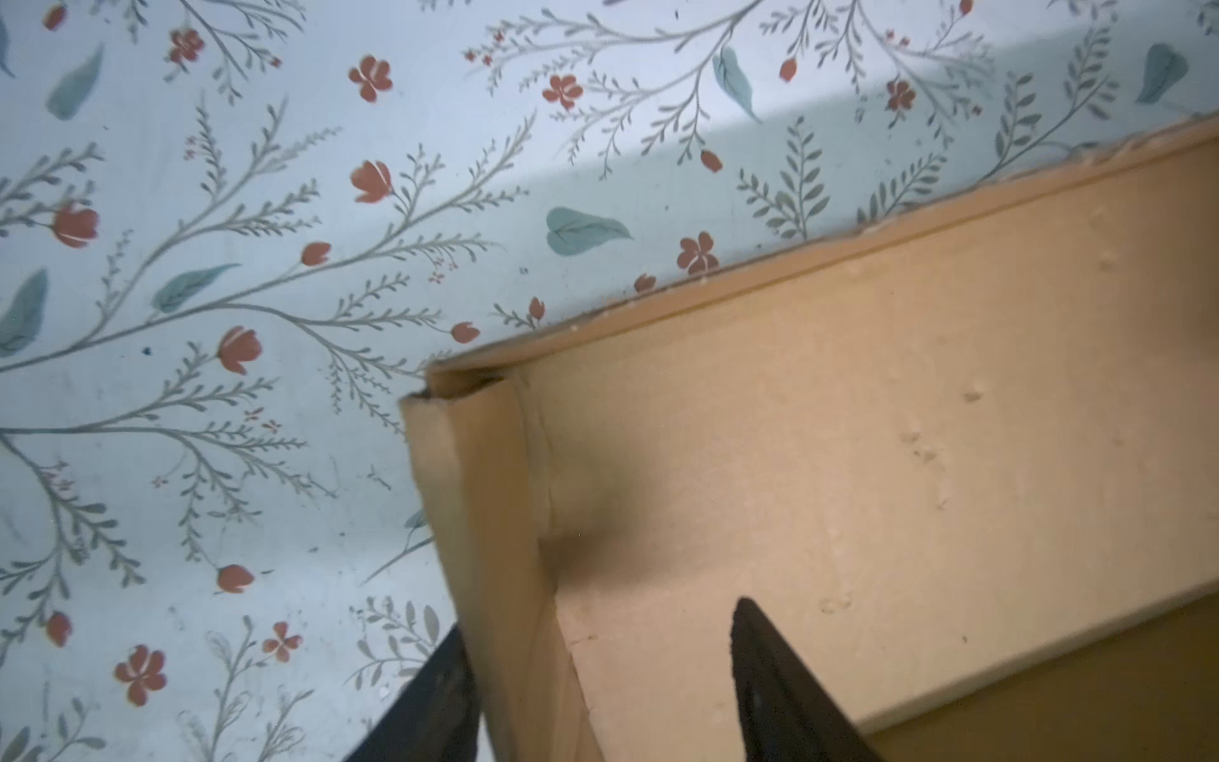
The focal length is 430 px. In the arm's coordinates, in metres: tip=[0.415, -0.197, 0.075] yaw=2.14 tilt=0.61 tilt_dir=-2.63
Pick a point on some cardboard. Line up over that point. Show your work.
Cardboard: pixel (908, 440)
Going straight down, the gripper lands at: (600, 563)
Error right in the image ≈ 0.111 m
Error up in the image ≈ 0.038 m
Image right, in the arm's axes = (cos(yaw), sin(yaw)) = (cos(2.14), sin(2.14)) = (-0.539, 0.842)
Image up, in the arm's axes = (-sin(yaw), cos(yaw)) = (-0.842, -0.539)
Move = error right * image right + error up * image up = 0.111 * (-0.539, 0.842) + 0.038 * (-0.842, -0.539) = (-0.092, 0.073) m
Goal = tip + move = (0.415, -0.197) + (-0.092, 0.073) = (0.323, -0.124) m
Distance to move = sqrt((-0.092)^2 + 0.073^2) = 0.117 m
Already lined up (within 0.02 m)? 0.117 >= 0.02, so no
